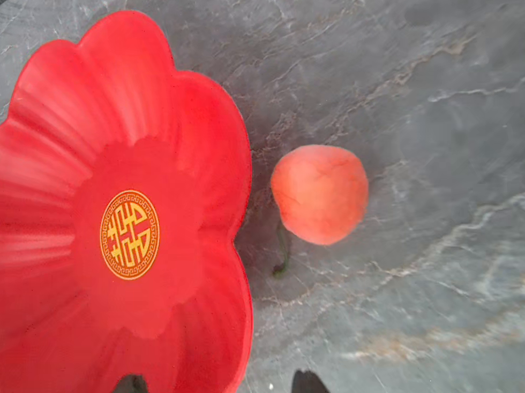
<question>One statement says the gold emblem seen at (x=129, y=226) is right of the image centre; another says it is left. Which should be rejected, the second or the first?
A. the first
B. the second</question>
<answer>A.</answer>
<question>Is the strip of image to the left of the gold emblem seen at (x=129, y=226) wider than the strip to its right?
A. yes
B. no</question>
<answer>B.</answer>
